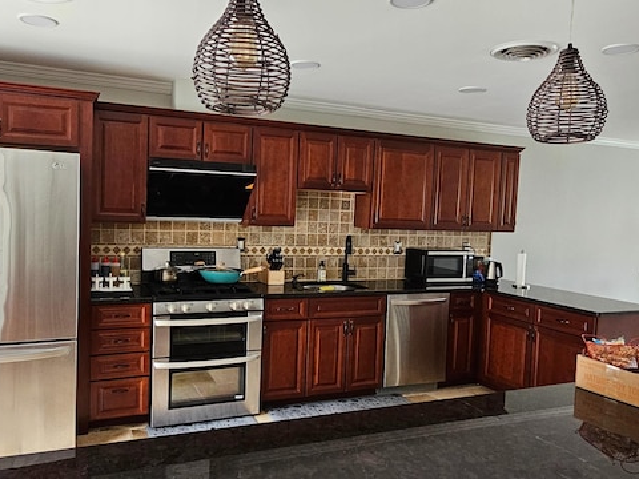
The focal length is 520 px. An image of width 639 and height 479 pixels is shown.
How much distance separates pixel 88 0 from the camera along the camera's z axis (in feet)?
8.10

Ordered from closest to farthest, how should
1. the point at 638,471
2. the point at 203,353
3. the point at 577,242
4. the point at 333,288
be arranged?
the point at 638,471 → the point at 203,353 → the point at 333,288 → the point at 577,242

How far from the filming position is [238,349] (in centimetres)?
374

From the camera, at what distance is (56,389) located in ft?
10.2

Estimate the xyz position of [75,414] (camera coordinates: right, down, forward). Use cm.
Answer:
(-150, 108, 317)

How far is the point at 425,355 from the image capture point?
449 cm

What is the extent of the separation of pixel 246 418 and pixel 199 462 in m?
2.78

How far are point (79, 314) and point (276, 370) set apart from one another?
4.81 ft

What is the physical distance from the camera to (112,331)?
11.1 feet

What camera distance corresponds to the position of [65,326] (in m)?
3.11

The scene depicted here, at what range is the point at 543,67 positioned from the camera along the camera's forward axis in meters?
3.40

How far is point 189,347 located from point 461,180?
2.88 metres

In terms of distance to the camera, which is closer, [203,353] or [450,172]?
[203,353]

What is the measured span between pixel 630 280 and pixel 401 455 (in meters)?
6.42

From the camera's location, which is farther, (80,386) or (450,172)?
(450,172)

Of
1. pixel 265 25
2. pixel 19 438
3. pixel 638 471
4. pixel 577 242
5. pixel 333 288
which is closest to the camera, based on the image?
pixel 638 471

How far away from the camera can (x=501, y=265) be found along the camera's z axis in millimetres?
5177

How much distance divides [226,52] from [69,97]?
209cm

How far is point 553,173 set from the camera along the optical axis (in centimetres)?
589

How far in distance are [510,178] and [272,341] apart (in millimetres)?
2864

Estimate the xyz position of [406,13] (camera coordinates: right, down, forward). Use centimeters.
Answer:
(42, -110, 256)

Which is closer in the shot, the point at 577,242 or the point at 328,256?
the point at 328,256

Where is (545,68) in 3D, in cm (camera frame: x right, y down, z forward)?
(145, -110, 343)
